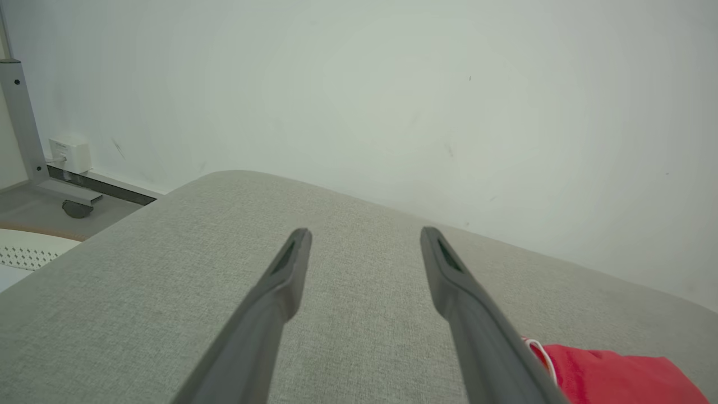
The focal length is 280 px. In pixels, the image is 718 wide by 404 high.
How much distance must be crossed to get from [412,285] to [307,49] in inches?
19.97

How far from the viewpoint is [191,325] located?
0.642ft

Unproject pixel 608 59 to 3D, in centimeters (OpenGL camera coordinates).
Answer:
(46.4, 24.6, -48.5)

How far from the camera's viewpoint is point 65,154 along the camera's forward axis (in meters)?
0.682

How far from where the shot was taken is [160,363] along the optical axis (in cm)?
16.9

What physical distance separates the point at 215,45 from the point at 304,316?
60.2 centimetres

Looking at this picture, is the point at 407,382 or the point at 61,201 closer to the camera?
the point at 407,382

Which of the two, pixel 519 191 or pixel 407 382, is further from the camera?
pixel 519 191

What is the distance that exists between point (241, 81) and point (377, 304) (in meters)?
0.568

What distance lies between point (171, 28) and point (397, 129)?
0.528 meters

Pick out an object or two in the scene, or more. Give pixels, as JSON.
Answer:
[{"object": "garment", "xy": [611, 376]}]

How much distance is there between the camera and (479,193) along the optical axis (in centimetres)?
64.0

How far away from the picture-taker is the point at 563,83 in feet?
1.700

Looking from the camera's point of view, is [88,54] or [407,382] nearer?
[407,382]

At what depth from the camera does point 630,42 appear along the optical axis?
465 millimetres

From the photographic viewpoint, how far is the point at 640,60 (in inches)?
18.67

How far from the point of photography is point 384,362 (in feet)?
0.654

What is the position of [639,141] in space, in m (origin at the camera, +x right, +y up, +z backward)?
(0.581, 0.107, -0.541)
